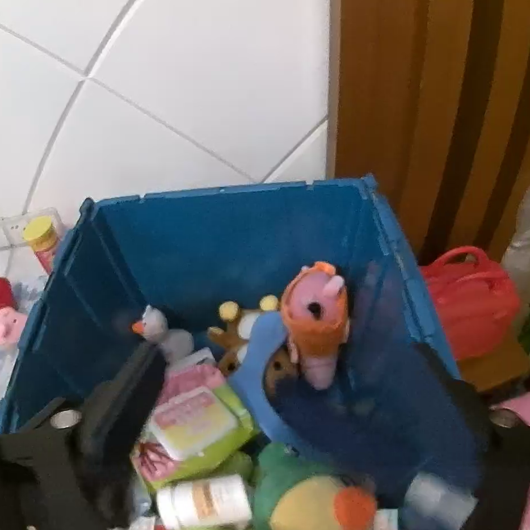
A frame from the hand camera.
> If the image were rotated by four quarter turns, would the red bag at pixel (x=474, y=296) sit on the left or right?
Right
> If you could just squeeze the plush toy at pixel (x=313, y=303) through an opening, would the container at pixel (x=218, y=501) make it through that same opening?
Yes
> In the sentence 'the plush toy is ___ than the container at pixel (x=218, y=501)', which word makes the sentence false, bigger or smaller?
Smaller
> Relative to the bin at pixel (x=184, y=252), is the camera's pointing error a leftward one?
No
